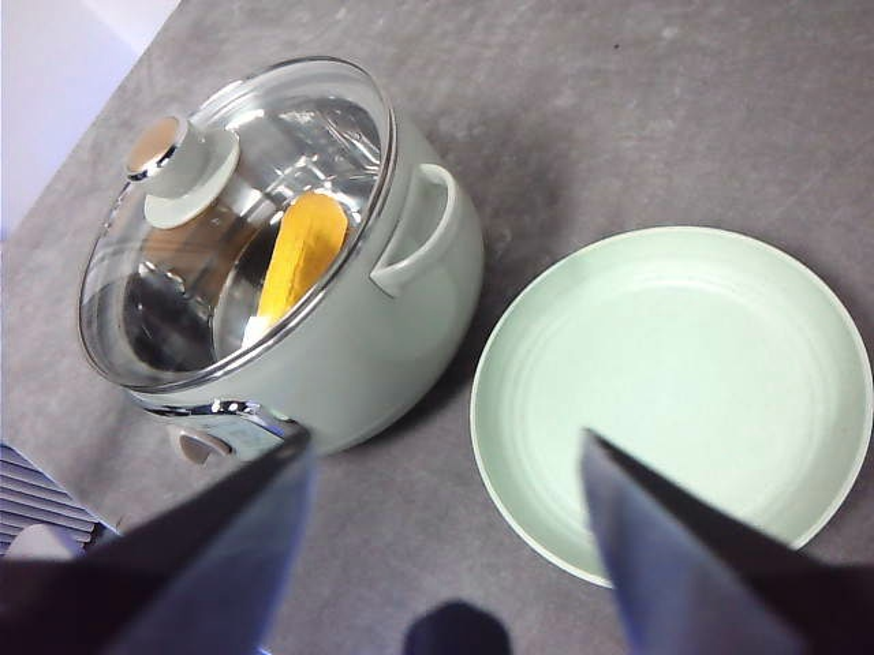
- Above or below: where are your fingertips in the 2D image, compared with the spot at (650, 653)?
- The fingertips appear above the spot at (650, 653) in the 2D image.
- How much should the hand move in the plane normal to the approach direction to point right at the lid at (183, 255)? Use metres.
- It's 0.194 m left and 0.045 m down.
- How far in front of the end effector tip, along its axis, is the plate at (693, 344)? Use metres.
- Approx. 0.201 m.
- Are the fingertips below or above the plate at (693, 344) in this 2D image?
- The fingertips appear below the plate at (693, 344) in the 2D image.
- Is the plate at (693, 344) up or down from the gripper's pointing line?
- Move the gripper down.
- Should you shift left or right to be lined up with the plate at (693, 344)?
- Right, judging by the image.
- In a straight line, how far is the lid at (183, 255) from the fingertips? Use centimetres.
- The lid at (183, 255) is 38.5 cm away.
